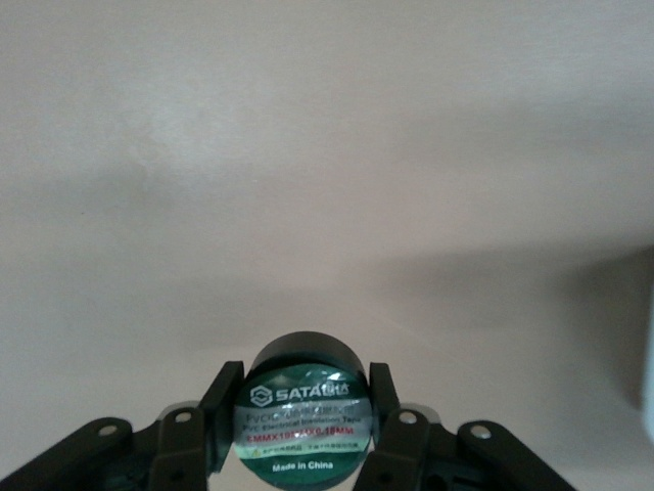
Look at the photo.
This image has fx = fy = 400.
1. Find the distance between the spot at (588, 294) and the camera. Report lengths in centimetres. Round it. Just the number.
26
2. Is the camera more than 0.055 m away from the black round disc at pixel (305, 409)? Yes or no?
Yes.
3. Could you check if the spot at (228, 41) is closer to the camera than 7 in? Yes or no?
No.
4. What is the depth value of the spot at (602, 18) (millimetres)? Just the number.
211
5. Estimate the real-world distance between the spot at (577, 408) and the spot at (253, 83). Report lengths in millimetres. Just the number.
313
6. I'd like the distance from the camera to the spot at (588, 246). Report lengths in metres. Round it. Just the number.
0.25
